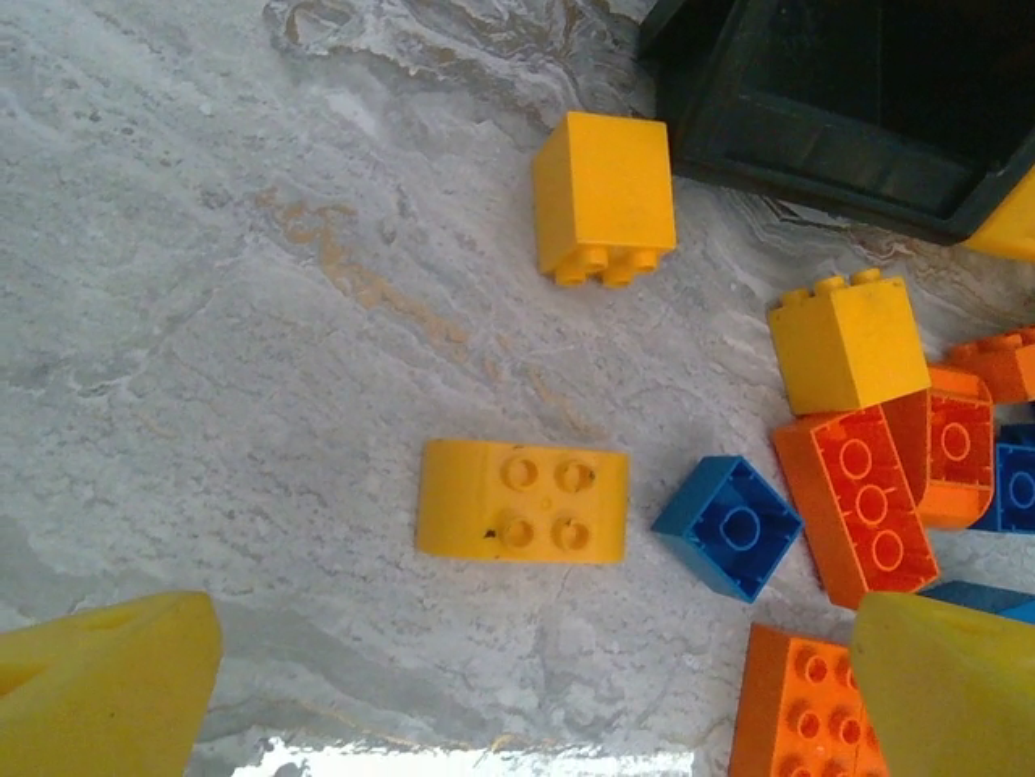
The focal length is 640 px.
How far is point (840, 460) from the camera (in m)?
0.205
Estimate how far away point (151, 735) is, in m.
0.079
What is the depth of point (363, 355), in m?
0.183
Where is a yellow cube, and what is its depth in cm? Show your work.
Location: (602, 174)
Edge pixels: (599, 115), (609, 285)
Span in the image = √((609 - 599)² + (285 - 115)²) = 170 px
Actual span ≈ 4.9 cm
Depth = focal length · actual span / span in the image = 640 · 4.9 / 170 = 18.4 cm
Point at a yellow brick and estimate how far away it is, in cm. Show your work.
Location: (497, 501)
Edge pixels: (420, 497), (625, 508)
Span in the image = √((625 - 420)² + (508 - 497)²) = 205 px
Actual span ≈ 6.0 cm
Depth = focal length · actual span / span in the image = 640 · 6.0 / 205 = 18.7 cm
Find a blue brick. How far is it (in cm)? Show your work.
Location: (728, 525)
Edge pixels: (683, 483), (774, 568)
Span in the image = √((774 - 683)² + (568 - 483)²) = 125 px
Actual span ≈ 3.6 cm
Depth = focal length · actual span / span in the image = 640 · 3.6 / 125 = 18.4 cm
